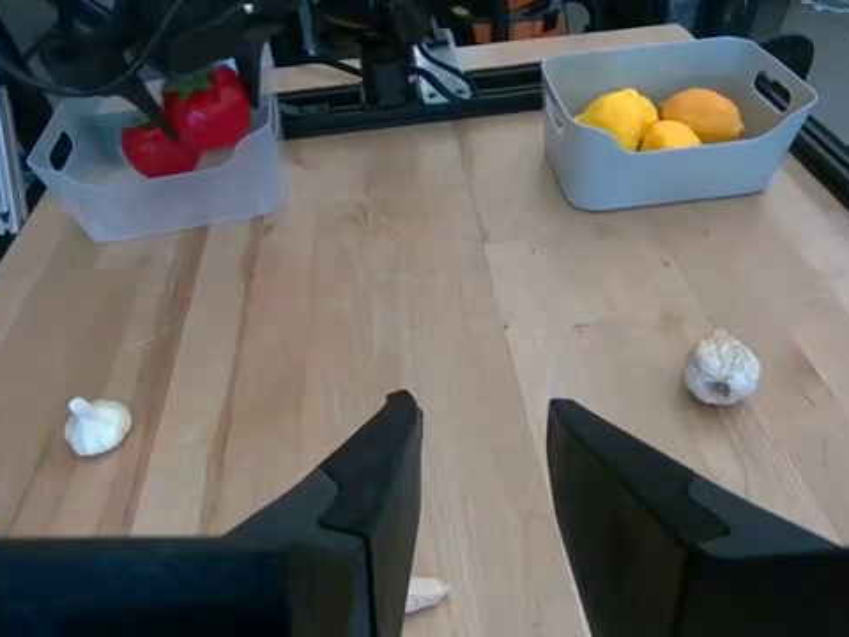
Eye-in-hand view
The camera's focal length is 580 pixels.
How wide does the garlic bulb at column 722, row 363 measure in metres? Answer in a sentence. The garlic bulb at column 722, row 363 measures 0.039 m across.
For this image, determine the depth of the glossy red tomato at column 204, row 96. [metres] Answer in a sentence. Along the camera's viewing axis, the glossy red tomato at column 204, row 96 is 0.448 m out.
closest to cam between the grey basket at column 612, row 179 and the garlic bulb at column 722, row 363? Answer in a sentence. In the depth comparison of the grey basket at column 612, row 179 and the garlic bulb at column 722, row 363, the closer one is the garlic bulb.
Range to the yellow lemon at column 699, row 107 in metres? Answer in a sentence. The yellow lemon at column 699, row 107 is at a depth of 0.500 m.
